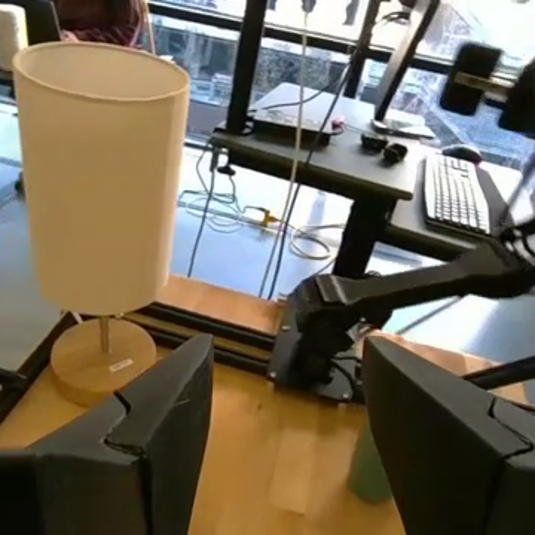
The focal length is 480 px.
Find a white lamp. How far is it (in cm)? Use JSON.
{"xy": [91, 75], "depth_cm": 48.3}
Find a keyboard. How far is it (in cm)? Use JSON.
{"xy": [454, 198], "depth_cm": 114.6}
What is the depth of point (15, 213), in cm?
247.1
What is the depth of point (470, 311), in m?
2.377
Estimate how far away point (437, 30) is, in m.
3.014
